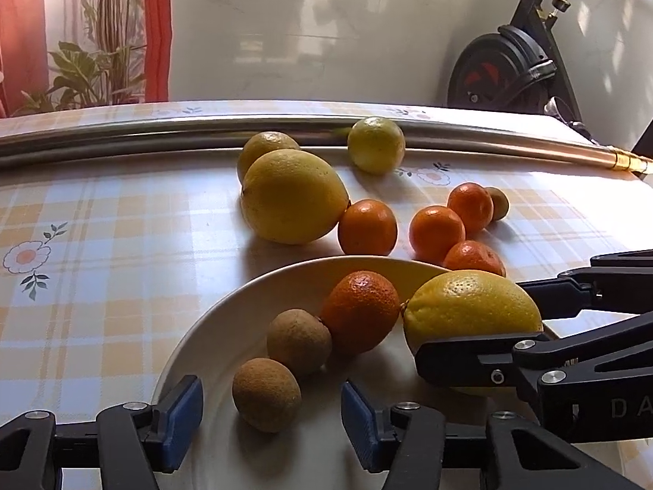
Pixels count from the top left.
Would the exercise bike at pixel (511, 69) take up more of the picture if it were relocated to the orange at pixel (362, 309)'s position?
yes
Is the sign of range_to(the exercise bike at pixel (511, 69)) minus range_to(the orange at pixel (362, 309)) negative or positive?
positive
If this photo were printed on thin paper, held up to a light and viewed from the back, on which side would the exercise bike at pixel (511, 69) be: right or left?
left
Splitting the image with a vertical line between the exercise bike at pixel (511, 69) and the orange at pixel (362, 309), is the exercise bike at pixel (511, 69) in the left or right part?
right
